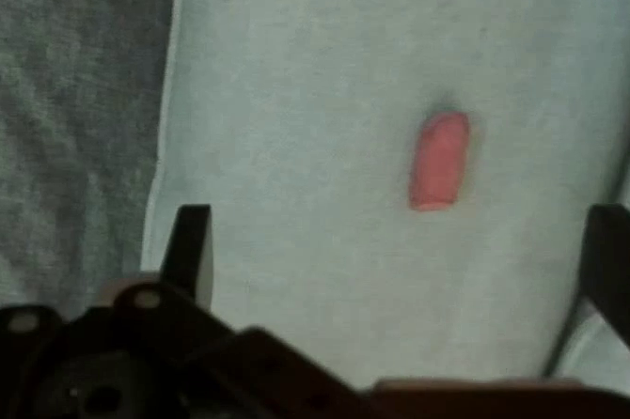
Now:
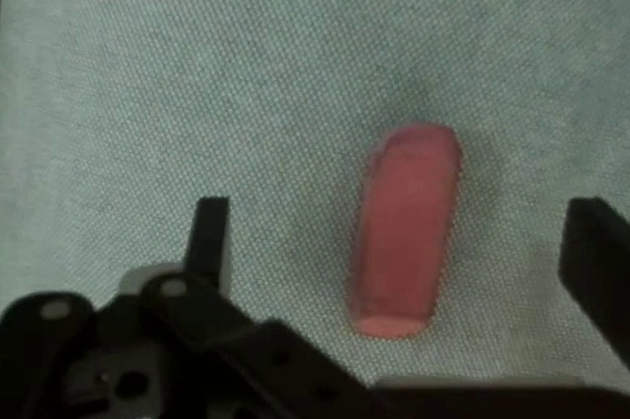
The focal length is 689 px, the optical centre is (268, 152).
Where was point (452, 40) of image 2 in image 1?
[465, 70]
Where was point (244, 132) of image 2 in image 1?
[361, 120]
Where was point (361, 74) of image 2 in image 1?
[421, 89]
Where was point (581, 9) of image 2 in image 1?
[526, 51]
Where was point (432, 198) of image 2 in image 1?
[454, 148]
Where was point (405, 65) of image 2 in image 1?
[442, 83]
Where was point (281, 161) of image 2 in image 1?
[379, 132]
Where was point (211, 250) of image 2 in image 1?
on the gripper
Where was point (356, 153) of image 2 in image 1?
[416, 126]
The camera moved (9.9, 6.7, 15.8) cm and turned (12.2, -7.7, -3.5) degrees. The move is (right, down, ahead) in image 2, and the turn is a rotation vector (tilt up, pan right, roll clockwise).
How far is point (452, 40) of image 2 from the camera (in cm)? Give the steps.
Same point in image 1: (465, 70)
Lens distortion: small
With the camera's turn undone = (465, 70) rotated by (-12.2, 7.7, 3.5) degrees = (570, 233)
Disparity in y = 233 - 40 = 193 px
Pixels from centre = 233 - 152 = 81 px
Depth = (focal length * move down - pixels from centre * move ahead) / disparity = (689 * 6.7 - 81 * 15.8) / 193 = (4616.3 - 1279.8) / 193 = 3336.5 / 193 = 17.3 cm
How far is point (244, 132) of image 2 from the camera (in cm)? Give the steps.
Same point in image 1: (361, 120)
Lens distortion: small
With the camera's turn undone = (361, 120) rotated by (-12.2, 7.7, 3.5) degrees = (457, 278)
Disparity in x = 457 - 244 = 213 px
Pixels from centre = 457 - 268 = 189 px
Depth = (focal length * move right - pixels from centre * move ahead) / disparity = (689 * 9.9 - 189 * 15.8) / 213 = (6821.1 - 2986.2) / 213 = 3834.9 / 213 = 18.0 cm
